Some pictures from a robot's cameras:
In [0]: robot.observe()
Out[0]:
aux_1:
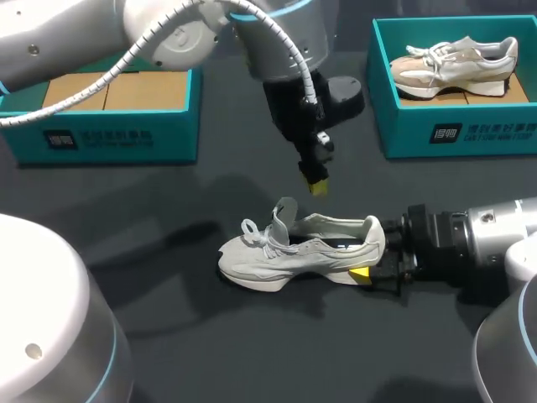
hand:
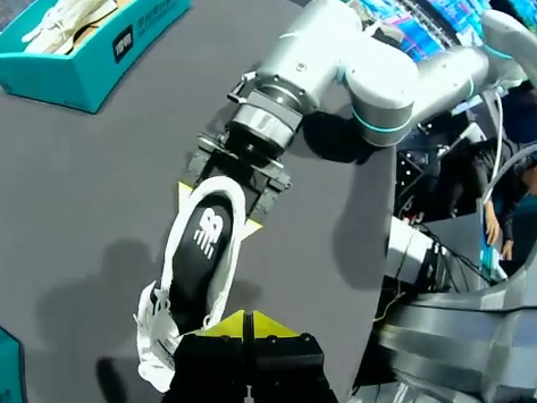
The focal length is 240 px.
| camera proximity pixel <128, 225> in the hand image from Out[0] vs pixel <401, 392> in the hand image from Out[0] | Pixel <128, 225> in the hand image from Out[0] |
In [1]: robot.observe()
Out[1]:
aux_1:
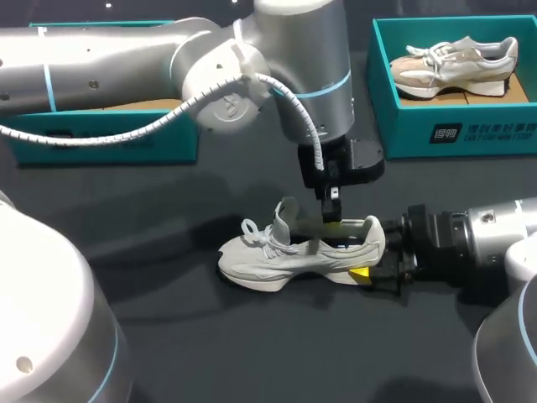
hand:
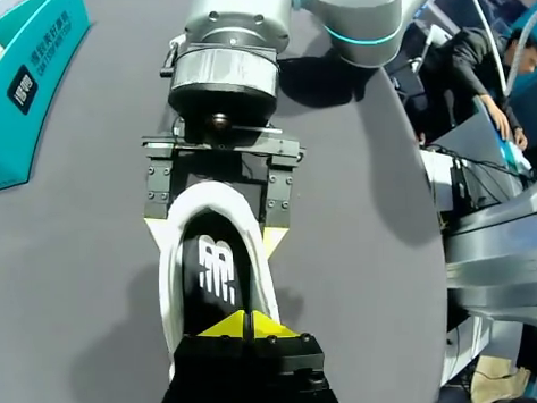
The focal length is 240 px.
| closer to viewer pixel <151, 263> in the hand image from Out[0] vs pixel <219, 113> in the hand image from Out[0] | Pixel <151, 263> in the hand image from Out[0] |
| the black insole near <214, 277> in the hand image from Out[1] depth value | 7.4 inches |
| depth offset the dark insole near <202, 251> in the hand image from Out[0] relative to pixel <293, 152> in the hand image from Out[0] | -5.2 inches |
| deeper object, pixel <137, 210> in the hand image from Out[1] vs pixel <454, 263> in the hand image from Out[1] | Pixel <454, 263> in the hand image from Out[1] |
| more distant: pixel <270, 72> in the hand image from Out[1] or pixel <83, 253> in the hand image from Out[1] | Pixel <83, 253> in the hand image from Out[1] |
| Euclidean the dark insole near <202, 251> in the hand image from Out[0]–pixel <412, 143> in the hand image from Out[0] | 82.2 inches |
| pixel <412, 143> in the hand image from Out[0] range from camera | 70.2 inches |
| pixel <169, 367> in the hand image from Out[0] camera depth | 8.5 inches |
